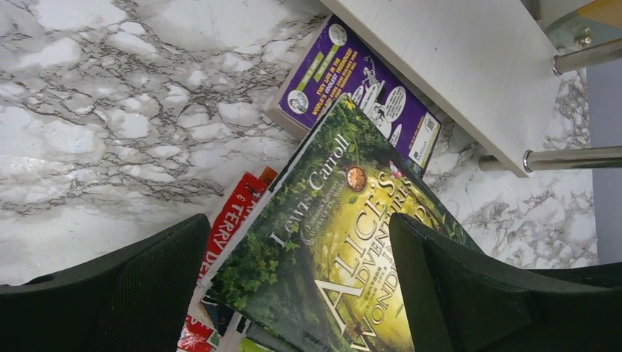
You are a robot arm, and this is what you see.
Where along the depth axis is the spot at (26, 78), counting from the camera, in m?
Somewhere near 0.231 m.

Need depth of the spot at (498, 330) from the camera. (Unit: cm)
6.4 cm or so.

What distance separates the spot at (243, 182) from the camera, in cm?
Close to 24.5 cm.

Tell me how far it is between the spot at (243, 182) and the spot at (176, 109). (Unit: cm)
My estimate is 10.0 cm.

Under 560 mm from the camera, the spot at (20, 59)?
yes

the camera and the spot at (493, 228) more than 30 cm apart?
yes

